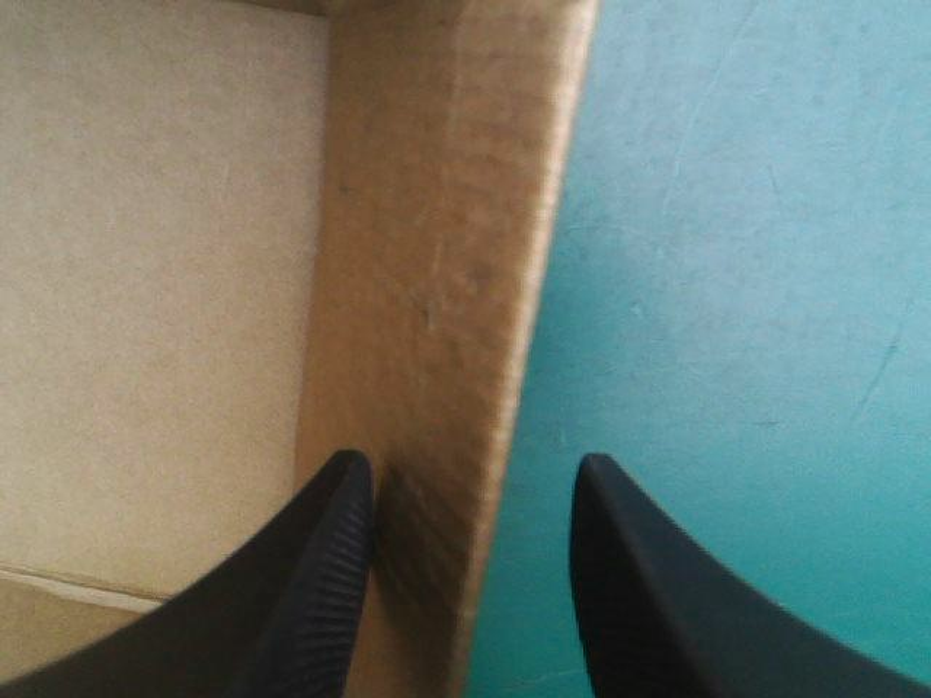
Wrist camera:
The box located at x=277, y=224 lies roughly 10 centimetres from the fingertips.
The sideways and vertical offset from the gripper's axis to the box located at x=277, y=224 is 5 centimetres left and 3 centimetres up.
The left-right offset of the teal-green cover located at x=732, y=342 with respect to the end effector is 7 centimetres right.
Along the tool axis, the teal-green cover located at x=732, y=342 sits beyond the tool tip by 8 centimetres.
